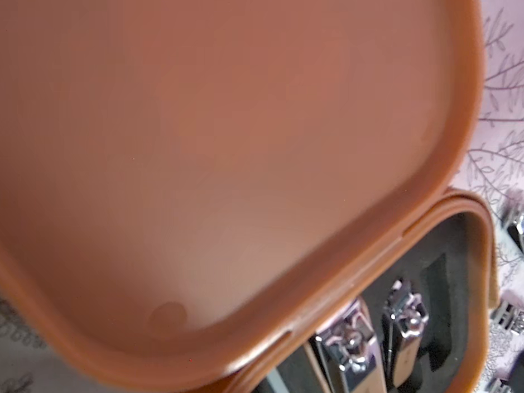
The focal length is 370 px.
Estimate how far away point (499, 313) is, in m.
0.19
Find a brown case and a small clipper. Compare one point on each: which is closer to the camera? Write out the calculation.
Brown case: pixel (150, 58), depth ≈ 5.9 cm
Small clipper: pixel (403, 309), depth ≈ 11.2 cm
Compare the depths: 5.9 < 11.2
Closer to the camera: brown case
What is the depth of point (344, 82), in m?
0.08
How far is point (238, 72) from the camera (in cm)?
6.6
